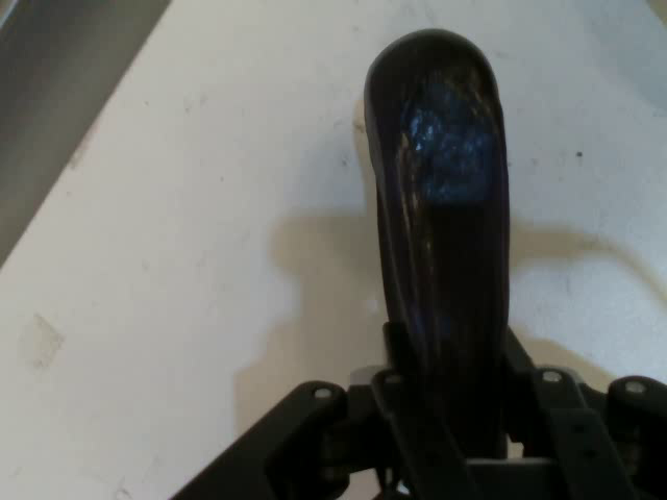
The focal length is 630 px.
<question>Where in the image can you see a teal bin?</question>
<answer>The camera can't see the teal bin from here.</answer>
<question>Locate the eggplant with one point.</question>
<answer>443,230</answer>
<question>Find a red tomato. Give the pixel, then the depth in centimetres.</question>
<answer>I can't spot any red tomato.</answer>
<question>Depth of point 529,228 from the viewer (centimetres)?</question>
<answer>Approximately 23.1 centimetres.</answer>
<question>What's the range from the camera to point 158,433 (centimetres)?</question>
<answer>Approximately 25.9 centimetres.</answer>
